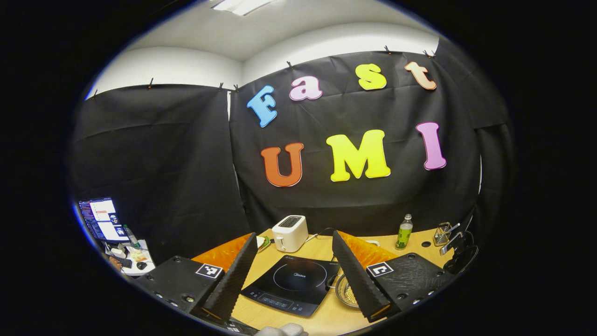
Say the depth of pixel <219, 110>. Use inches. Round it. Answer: 41
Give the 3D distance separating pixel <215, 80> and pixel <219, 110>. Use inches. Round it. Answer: 23
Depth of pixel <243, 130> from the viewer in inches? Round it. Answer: 43
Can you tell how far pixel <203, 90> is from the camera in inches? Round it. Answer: 35
